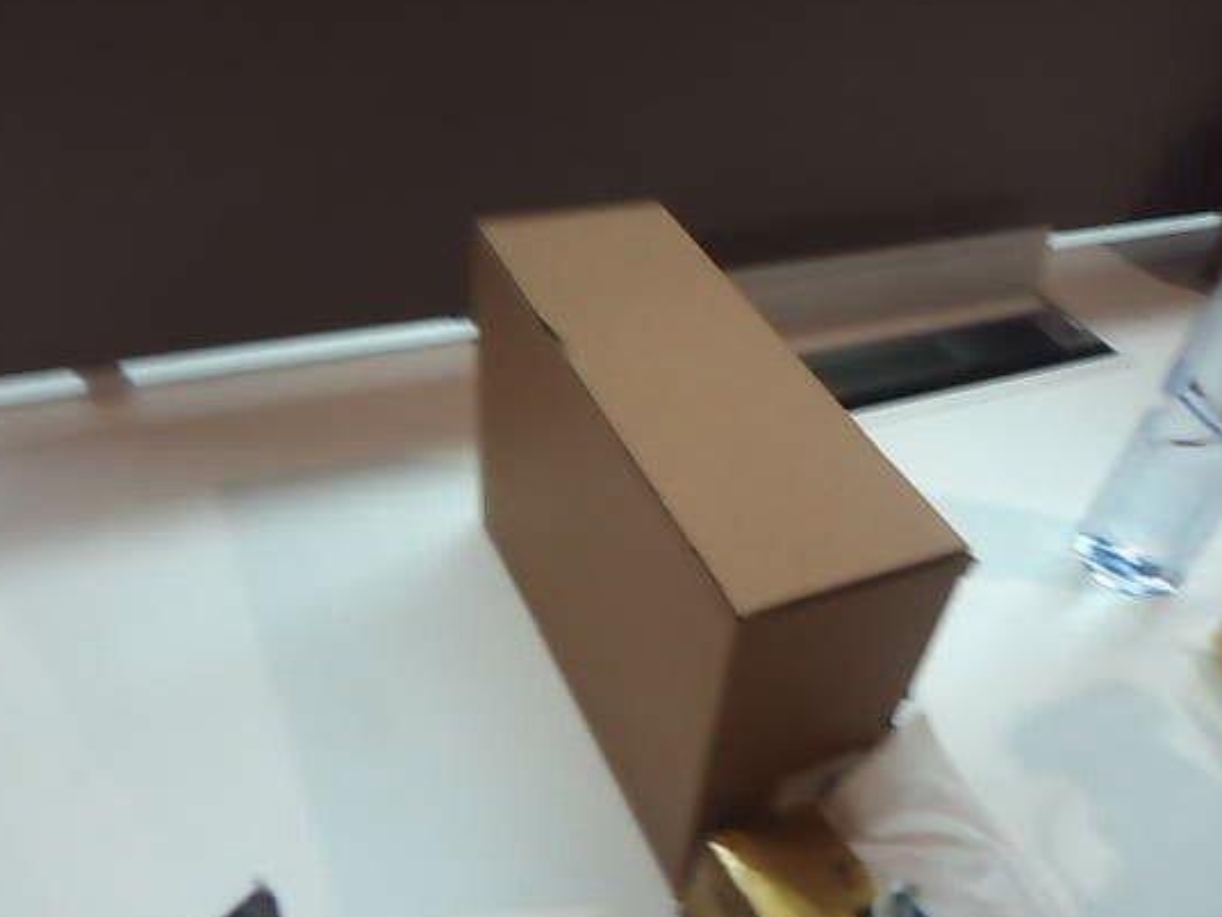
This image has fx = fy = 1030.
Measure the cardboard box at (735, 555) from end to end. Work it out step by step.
Real size ≈ 25.6 cm
Edges: (559, 214), (836, 752)
Apparent size = √((836 - 559)² + (752 - 214)²) = 605 px
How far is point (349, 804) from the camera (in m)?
0.432
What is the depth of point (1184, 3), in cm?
75.2
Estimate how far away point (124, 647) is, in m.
0.470
